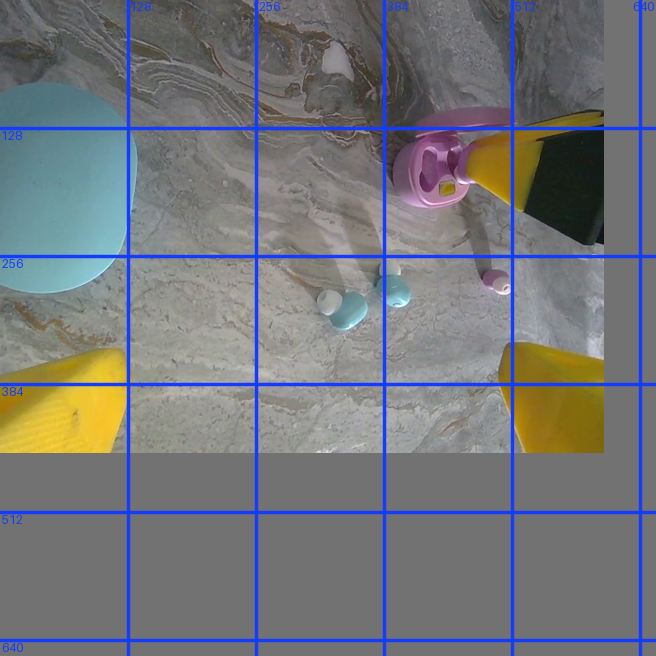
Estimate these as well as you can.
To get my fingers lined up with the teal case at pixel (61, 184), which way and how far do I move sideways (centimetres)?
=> 7.0 to the left
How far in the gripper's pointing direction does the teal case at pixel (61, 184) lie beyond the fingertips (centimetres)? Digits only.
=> 2.7
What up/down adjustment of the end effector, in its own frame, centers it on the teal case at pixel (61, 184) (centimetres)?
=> 3.8 up
